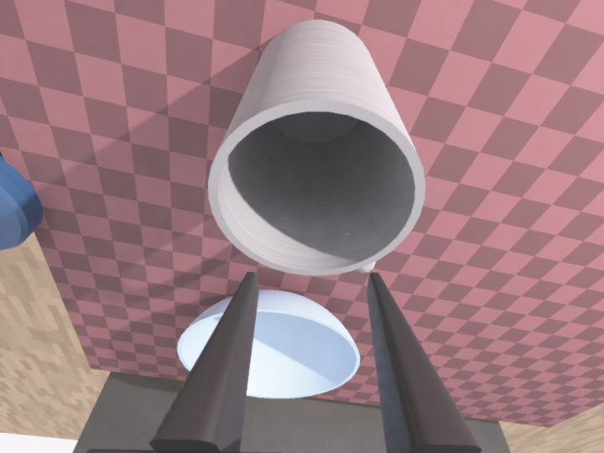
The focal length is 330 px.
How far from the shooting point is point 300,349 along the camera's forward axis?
352mm

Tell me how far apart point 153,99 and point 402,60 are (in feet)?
0.46

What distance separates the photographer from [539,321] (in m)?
0.33

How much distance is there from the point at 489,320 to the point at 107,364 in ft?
1.47

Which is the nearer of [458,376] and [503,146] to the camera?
[503,146]

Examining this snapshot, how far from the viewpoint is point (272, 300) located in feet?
0.83

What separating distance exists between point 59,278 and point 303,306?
0.23 metres

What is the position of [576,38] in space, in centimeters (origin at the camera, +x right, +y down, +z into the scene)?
(13.8, -9.4, 16.4)

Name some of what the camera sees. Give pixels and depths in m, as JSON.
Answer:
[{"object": "bowl", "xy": [284, 346], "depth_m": 0.356}, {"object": "mug", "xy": [316, 161], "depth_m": 0.184}]

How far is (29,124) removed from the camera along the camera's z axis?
20.3 centimetres

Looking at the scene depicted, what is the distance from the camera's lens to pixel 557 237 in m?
0.25

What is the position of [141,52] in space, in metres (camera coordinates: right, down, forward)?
(-0.085, -0.093, 0.174)

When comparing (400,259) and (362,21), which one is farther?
(400,259)

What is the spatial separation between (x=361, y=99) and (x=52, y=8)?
0.574ft

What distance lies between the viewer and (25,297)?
1842 millimetres

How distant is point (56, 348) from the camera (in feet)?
7.29

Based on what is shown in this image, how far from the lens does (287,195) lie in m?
0.15

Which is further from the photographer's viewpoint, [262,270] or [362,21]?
[262,270]
